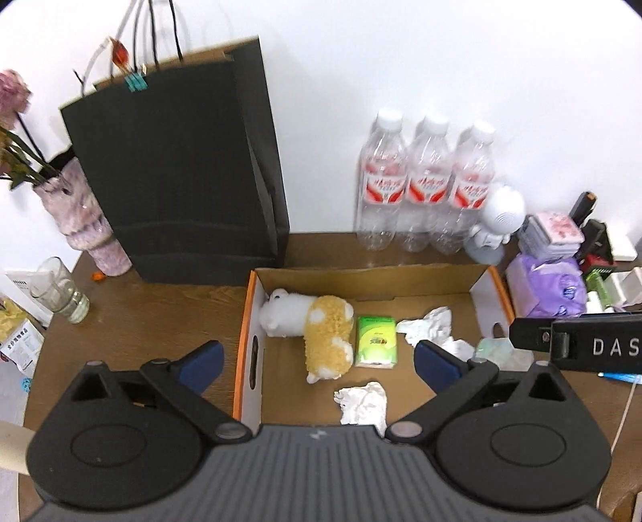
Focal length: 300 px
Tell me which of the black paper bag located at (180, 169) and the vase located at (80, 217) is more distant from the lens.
The vase is the farther one.

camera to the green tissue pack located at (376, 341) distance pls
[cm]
It's roughly 36 cm from the lens.

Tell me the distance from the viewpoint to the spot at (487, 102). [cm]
Around 31 cm.

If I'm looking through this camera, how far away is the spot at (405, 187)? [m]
The camera is 0.39 m from the spot at (405, 187).

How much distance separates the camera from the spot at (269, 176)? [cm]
Roughly 35 cm.

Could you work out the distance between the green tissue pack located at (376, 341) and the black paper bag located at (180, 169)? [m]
Somewhere around 0.31 m.

